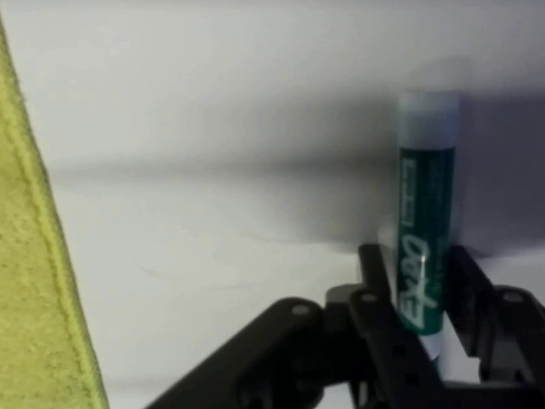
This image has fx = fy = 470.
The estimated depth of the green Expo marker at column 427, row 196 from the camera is 150 mm.
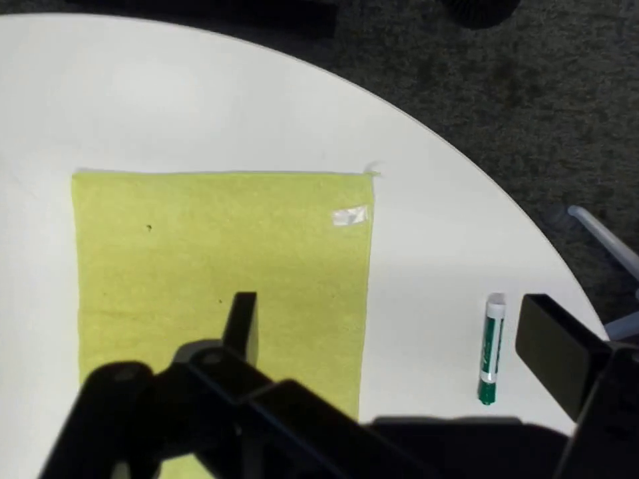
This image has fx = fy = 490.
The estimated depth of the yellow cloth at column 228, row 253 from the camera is 527 mm.
